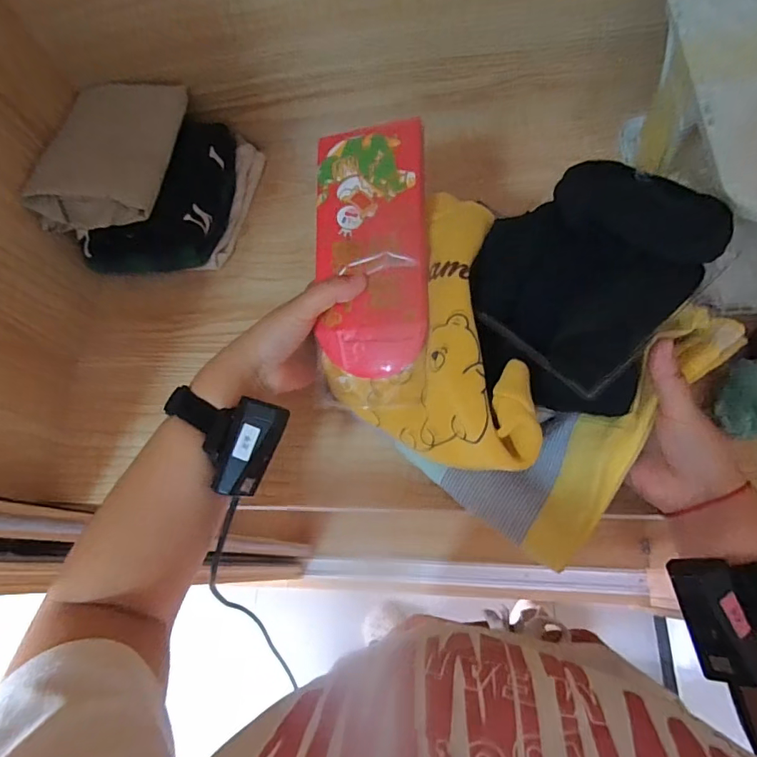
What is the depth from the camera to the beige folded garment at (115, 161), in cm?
50.9
